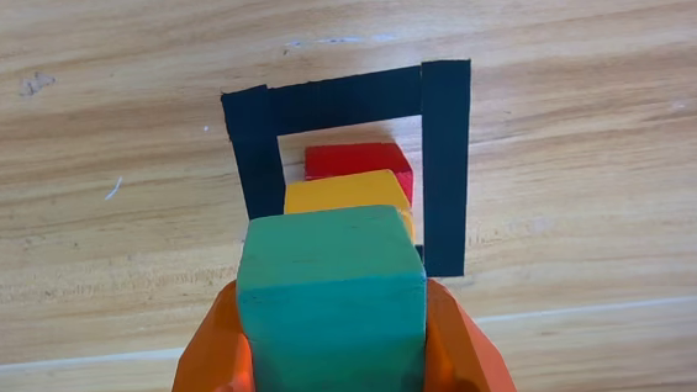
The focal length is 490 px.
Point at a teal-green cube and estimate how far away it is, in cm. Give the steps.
Position in the image: (331, 281)
Endpoints: (241, 319), (424, 307)
Span in pixels = √((424 - 241)² + (319 - 307)²) = 183 px
Actual span ≈ 4.1 cm
Distance from the camera = focal length · actual span / span in pixels = 490 · 4.1 / 183 = 11.0 cm
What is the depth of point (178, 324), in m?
0.263
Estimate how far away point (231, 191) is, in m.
0.224
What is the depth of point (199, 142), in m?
0.213
